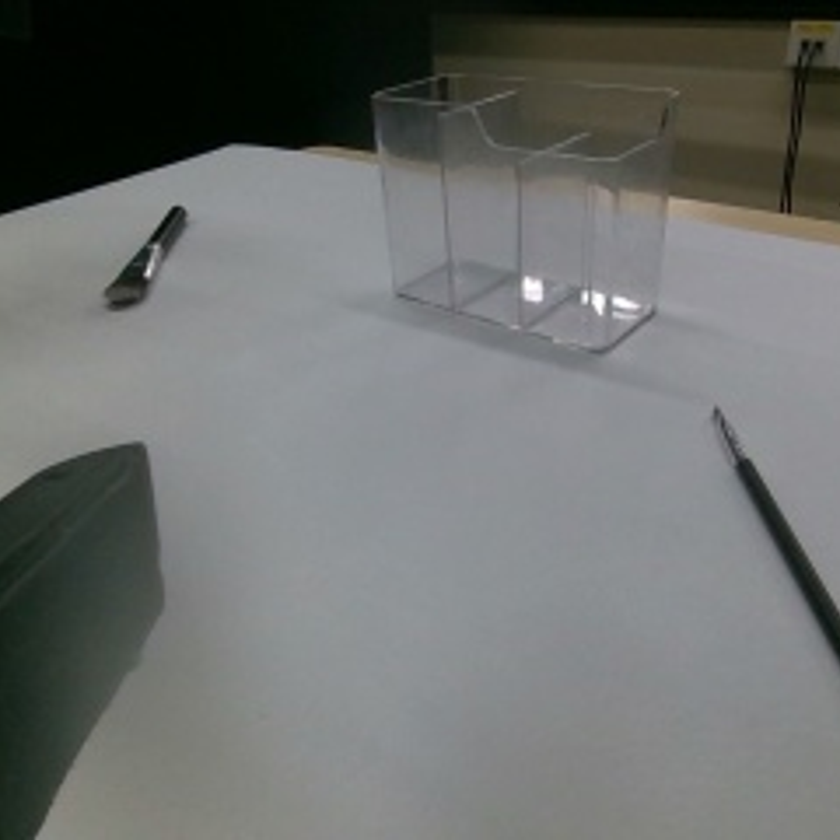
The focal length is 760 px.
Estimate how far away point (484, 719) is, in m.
0.188
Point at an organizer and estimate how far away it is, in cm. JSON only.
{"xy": [523, 162], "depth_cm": 30.9}
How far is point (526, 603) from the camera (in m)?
0.219
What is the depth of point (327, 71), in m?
1.321
